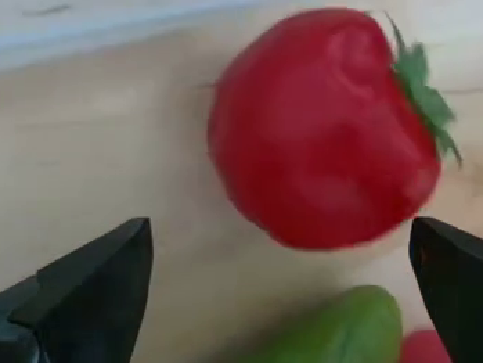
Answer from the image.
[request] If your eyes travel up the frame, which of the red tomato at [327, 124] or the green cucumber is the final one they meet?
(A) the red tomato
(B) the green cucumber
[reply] (A) the red tomato
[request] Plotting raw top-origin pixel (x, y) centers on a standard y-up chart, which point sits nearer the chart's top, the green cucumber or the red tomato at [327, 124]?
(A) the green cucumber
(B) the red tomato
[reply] (A) the green cucumber
